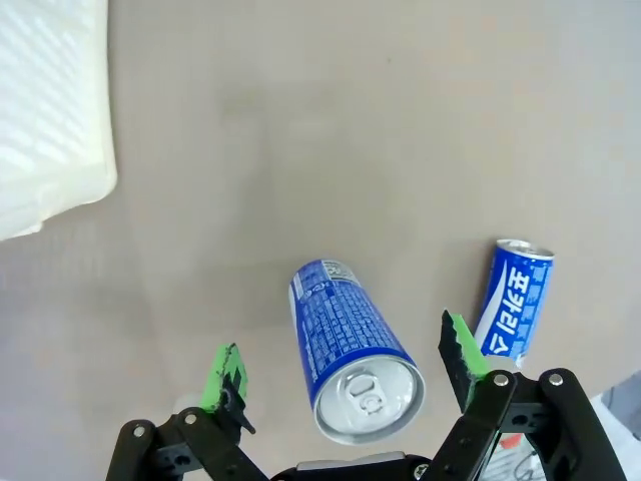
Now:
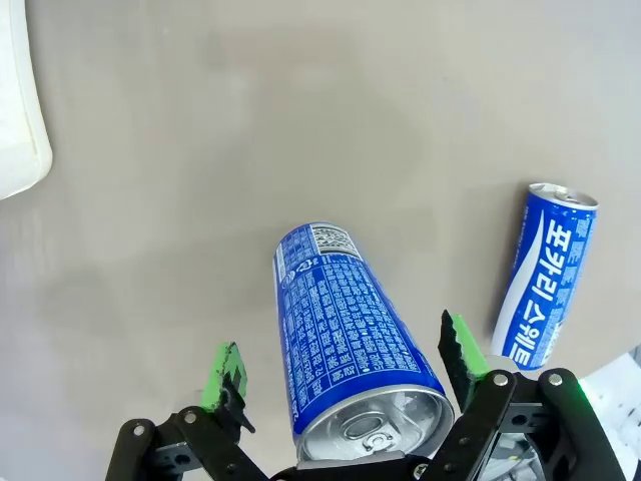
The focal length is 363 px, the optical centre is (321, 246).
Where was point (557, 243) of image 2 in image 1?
[517, 286]
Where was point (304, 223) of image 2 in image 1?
[317, 259]
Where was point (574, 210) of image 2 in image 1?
[533, 260]
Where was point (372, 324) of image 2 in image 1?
[370, 322]
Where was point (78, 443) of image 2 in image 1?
[83, 440]
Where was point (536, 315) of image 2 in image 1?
[500, 346]
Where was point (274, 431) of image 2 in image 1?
[270, 441]
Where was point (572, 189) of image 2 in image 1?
[534, 245]
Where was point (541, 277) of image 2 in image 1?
[504, 314]
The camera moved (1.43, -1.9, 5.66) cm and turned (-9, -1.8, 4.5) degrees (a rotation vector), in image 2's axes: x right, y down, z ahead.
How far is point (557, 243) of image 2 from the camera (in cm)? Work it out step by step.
In image 1: (517, 286)
Lens distortion: too large to triangulate
Estimated depth ≈ 19.4 cm
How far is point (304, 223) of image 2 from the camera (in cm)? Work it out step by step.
In image 1: (317, 259)
Lens distortion: small
With the camera's turn undone = (317, 259) rotated by (9, 1.8, -4.5) degrees = (327, 202)
Shift in x = 327 − 304 = 23 px
Pixels from centre = 327 − 321 = 6 px
Depth = (focal length × move right − pixels from centre × move ahead) / shift = (363 × 1.43 − 6 × 5.66) / 23 = (519.09 − 33.96) / 23 = 485.13 / 23 = 21.1 cm
